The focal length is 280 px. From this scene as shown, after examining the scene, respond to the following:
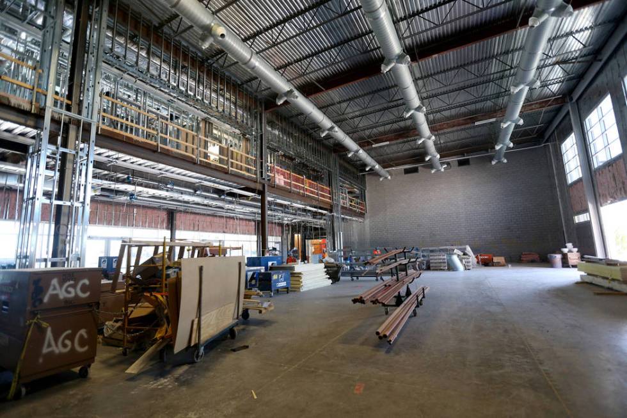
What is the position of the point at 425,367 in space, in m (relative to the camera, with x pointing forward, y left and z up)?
(3.84, -1.54, -2.18)

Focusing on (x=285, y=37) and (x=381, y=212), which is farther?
(x=381, y=212)

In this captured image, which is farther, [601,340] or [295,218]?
[295,218]

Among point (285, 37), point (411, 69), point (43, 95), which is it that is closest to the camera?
point (43, 95)

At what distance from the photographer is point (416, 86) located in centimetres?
1523

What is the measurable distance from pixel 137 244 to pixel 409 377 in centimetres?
477

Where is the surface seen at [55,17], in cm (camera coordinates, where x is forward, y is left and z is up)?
(765, 709, 525)

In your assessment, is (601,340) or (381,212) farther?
(381,212)

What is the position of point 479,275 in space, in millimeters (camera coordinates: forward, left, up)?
(14328, -8537, -3421)

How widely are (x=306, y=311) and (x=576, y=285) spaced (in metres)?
10.0

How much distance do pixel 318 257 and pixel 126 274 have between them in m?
15.0

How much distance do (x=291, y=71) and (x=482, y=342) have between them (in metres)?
13.2

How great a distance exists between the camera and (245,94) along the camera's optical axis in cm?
1488

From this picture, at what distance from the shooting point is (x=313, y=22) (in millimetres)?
10688

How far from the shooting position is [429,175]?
2498cm

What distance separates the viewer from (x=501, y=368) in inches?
146

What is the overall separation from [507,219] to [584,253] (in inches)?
212

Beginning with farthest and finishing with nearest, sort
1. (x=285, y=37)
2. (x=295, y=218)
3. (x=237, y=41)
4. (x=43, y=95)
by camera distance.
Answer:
(x=295, y=218)
(x=285, y=37)
(x=237, y=41)
(x=43, y=95)

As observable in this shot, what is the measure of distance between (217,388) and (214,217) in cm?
1763

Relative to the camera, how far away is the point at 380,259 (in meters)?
7.26

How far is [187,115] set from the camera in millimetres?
12516

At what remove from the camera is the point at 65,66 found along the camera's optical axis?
906cm

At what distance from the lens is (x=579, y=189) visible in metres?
17.4
